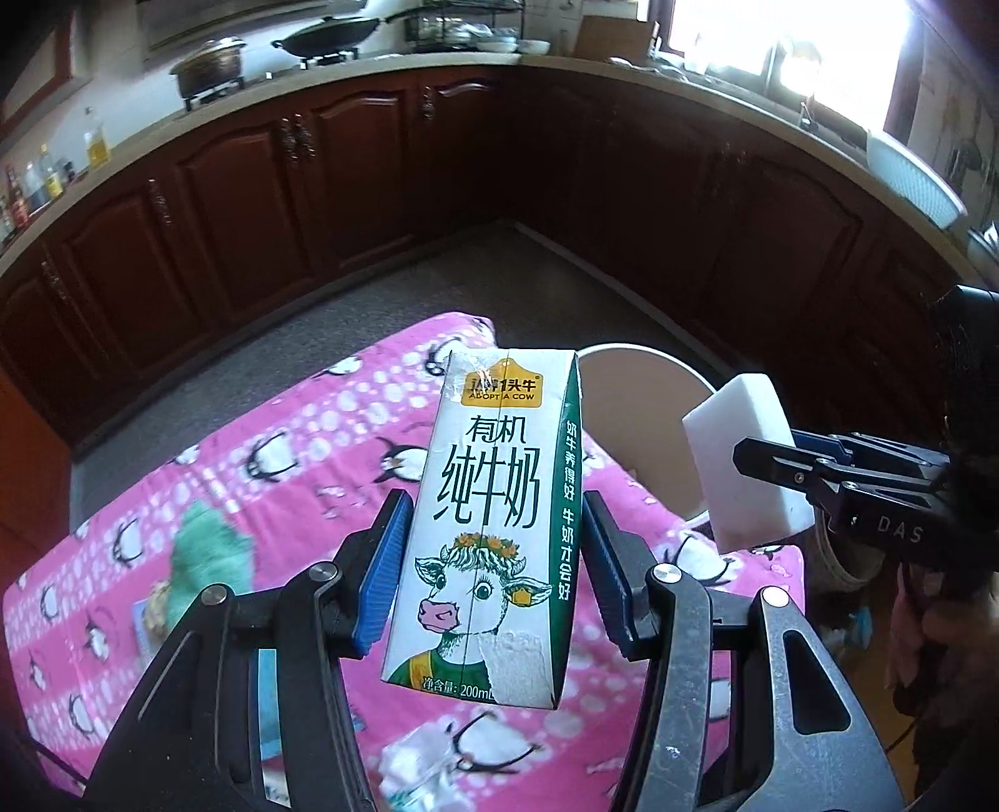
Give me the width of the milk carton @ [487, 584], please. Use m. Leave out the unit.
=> 0.046
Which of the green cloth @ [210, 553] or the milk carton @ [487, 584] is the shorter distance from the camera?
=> milk carton
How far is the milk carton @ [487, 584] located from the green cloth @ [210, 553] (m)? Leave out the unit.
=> 0.196
